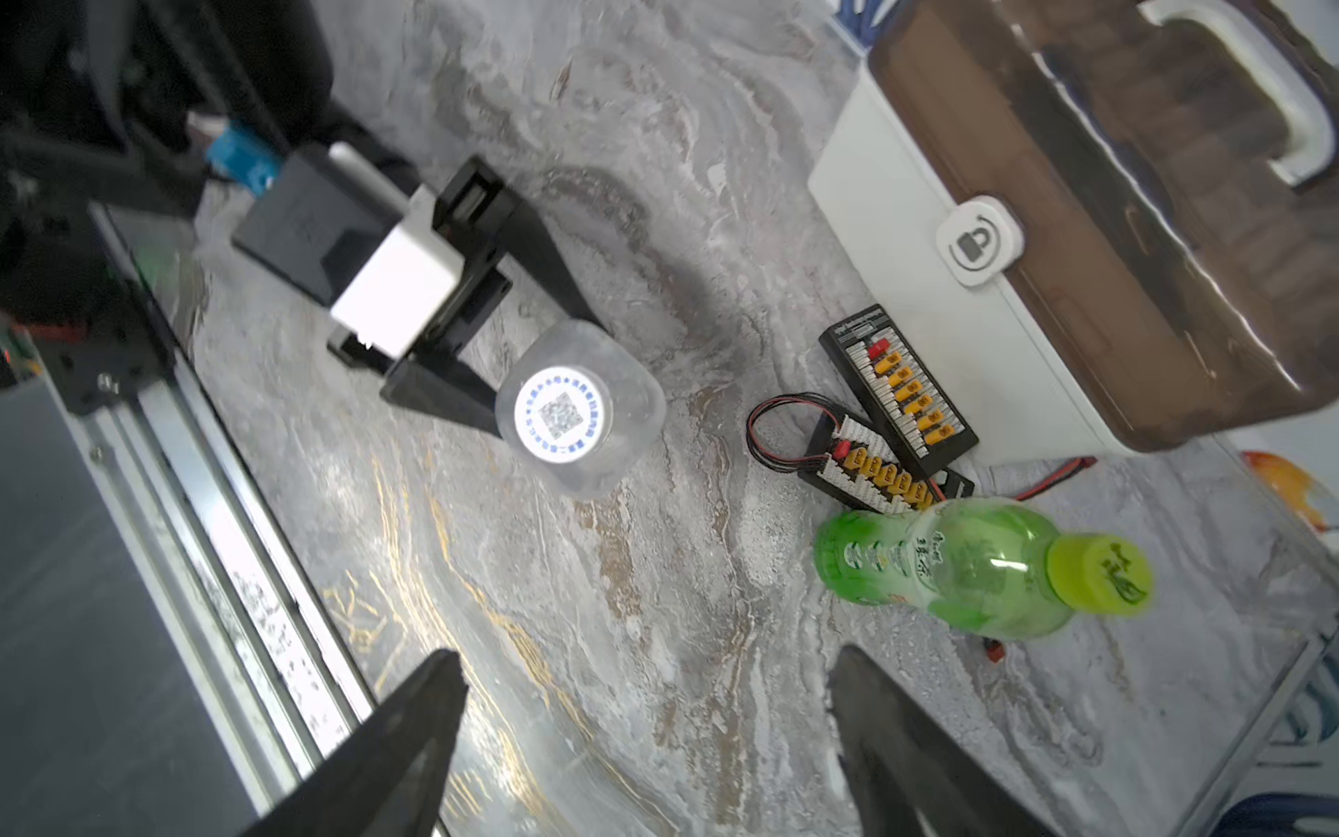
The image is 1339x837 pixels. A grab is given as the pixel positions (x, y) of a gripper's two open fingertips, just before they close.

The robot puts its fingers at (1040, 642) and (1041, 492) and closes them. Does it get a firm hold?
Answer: Yes

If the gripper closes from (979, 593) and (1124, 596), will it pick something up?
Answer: Yes

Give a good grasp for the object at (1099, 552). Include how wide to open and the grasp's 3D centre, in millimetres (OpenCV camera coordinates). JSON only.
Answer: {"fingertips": [[1022, 654], [1039, 473]], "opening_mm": 78, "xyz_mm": [175, 64, 213]}

